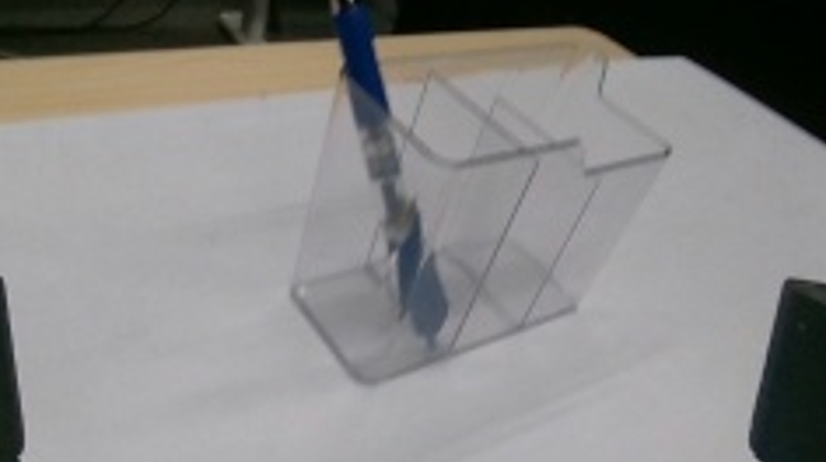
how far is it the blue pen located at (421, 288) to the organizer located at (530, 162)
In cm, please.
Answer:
5.6 cm
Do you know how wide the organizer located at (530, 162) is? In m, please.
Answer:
0.149 m
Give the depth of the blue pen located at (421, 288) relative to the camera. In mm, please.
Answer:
264 mm
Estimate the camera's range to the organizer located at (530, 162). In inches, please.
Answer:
9.6 in
